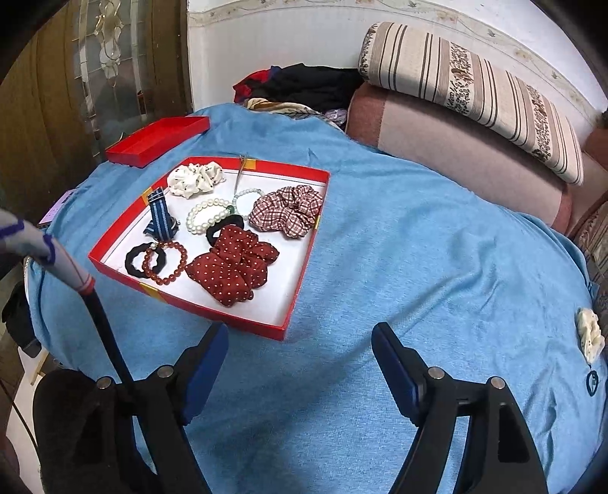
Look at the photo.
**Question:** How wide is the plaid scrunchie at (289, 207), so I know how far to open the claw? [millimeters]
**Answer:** 76 millimeters

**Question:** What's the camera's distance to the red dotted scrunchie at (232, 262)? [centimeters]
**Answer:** 21.6 centimeters

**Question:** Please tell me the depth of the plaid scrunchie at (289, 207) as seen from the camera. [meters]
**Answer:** 0.279 meters

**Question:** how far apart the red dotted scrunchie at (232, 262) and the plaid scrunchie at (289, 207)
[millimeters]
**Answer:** 105 millimeters

